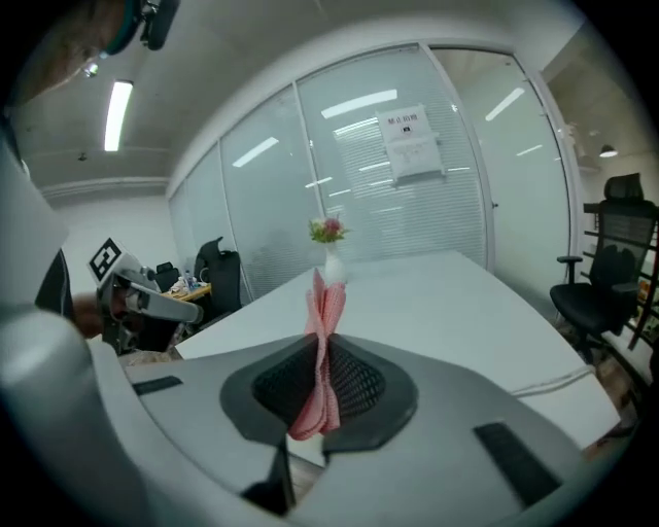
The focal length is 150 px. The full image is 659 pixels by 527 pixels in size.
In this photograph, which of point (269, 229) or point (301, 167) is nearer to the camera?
point (301, 167)

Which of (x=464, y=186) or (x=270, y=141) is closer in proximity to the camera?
(x=464, y=186)

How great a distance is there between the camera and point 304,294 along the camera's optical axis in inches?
27.89

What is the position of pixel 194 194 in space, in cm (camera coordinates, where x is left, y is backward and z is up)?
(207.4, -190.1, 103.7)

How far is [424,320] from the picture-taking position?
0.338 metres

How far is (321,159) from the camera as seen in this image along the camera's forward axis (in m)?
1.081

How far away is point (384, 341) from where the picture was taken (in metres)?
0.314

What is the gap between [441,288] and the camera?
0.461m

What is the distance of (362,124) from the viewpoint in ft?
2.952

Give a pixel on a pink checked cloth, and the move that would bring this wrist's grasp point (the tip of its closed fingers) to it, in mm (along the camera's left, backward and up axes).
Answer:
[327, 297], offset (-8, -2, 26)

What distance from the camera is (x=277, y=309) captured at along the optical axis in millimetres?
601

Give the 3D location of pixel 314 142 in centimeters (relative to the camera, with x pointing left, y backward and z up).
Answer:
(9.2, -106.4, 93.4)

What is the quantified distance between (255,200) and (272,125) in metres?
0.758

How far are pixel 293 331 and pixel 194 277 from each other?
188.6 centimetres

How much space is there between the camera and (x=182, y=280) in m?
1.368

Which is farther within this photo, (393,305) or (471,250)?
(471,250)

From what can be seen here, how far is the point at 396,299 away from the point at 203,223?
8.469 feet

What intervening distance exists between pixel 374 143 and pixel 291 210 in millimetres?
830
